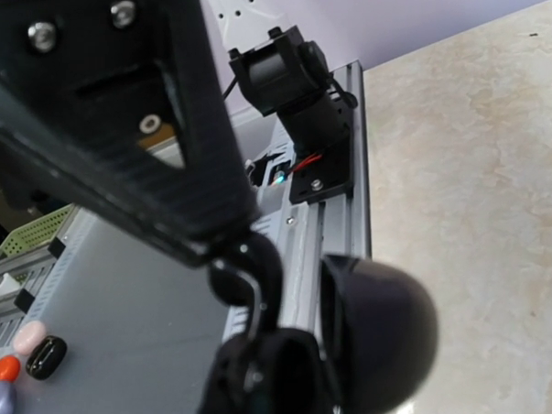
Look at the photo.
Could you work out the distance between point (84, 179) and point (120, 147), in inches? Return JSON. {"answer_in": 0.4}
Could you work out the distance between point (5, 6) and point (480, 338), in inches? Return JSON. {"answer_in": 11.5}
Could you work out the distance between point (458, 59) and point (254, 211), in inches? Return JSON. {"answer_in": 21.4}
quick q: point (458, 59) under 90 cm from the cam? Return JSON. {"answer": true}
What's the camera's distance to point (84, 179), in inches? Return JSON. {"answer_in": 3.6}
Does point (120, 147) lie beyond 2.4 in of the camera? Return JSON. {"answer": true}
